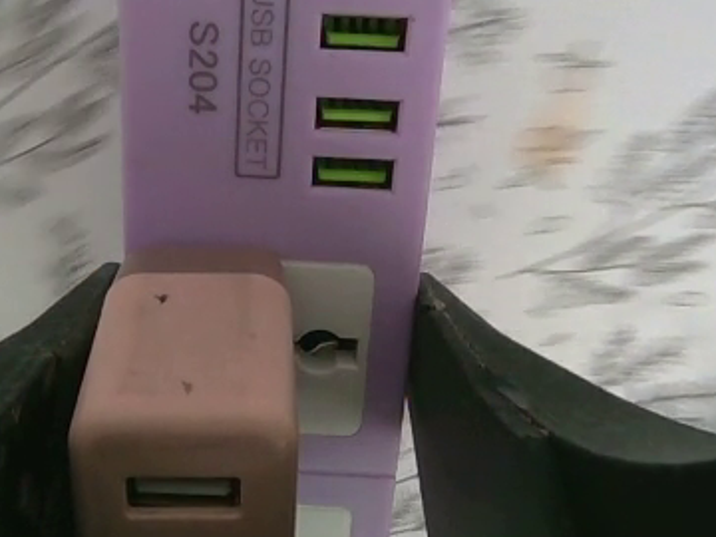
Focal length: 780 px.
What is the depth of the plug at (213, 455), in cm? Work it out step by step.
True span ≈ 2.5 cm
Endpoints: (72, 455), (297, 455)
Apparent span = 297 - 72 = 225 px
Distance = focal length * true span / apparent span = 780 * 2.5 / 225 = 8.7 cm
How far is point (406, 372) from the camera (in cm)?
13.5
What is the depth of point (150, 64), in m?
0.116
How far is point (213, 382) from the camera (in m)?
0.090
